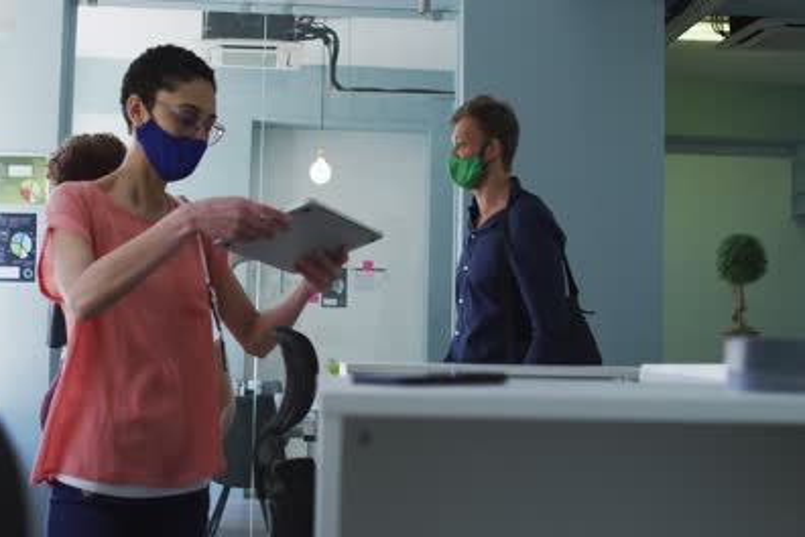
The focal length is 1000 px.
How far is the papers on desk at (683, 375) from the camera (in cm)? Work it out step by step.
Opposite edges: (638, 373), (727, 373)
True size ~ 13.1 cm
Size in the image = 727 - 638 = 89 px
Distance from the camera = focal length * true size / size in the image = 1000 * 13.1 / 89 = 147.2 cm
